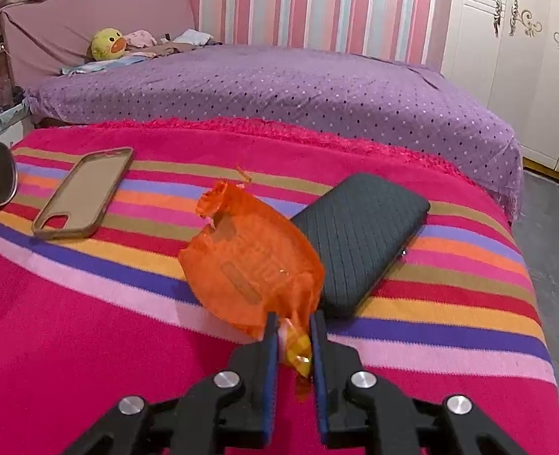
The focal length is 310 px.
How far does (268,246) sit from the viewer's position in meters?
0.170

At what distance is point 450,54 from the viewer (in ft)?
5.435

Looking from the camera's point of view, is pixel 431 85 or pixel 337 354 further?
pixel 431 85

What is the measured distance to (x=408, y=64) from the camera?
6.922 ft

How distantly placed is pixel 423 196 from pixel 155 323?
238 millimetres

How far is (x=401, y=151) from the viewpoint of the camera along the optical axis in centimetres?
35.7

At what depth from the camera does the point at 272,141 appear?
1.078 ft

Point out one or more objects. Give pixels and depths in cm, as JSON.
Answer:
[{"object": "black textured wallet", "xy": [363, 235], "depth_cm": 21.7}, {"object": "orange plastic wrapper", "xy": [252, 260], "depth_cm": 16.7}]

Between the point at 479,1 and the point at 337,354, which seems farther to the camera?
the point at 479,1

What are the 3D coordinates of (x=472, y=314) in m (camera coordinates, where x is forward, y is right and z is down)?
(0.174, 0.128, 0.057)

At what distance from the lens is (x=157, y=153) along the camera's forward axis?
0.332 m

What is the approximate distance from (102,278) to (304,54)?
75.26 inches

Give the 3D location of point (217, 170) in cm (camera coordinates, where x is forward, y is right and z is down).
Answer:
(30.4, -6.2, -5.7)

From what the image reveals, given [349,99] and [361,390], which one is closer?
[361,390]

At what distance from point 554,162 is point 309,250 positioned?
107.99 inches

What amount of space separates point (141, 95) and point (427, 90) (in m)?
1.020

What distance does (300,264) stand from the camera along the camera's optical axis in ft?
0.516

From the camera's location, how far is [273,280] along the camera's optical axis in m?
0.154
